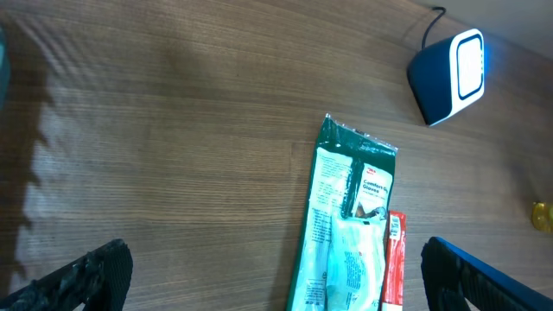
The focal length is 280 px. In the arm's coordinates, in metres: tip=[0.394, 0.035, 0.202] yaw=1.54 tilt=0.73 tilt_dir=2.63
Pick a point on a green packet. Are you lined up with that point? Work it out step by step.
Green packet: at (334, 279)
Where the gripper would land, going straight down: (196, 222)
Gap right in the image ≈ 0.151 m
Gap up in the image ≈ -0.064 m
Image right, in the arm's axes = (cos(yaw), sin(yaw)) = (cos(1.54), sin(1.54)) = (0.031, 1.000)
Image up, in the arm's axes = (-sin(yaw), cos(yaw)) = (-1.000, 0.031)
Move = gap right * image right + gap up * image up = 0.151 * (0.031, 1.000) + (-0.064) * (-1.000, 0.031) = (0.069, 0.149) m
Target = tip + move = (0.394, 0.035) + (0.069, 0.149) = (0.463, 0.184) m
Distance to move = sqrt(0.069^2 + 0.149^2) = 0.164 m
Lined up (within 0.02 m)? 0.164 >= 0.02, so no
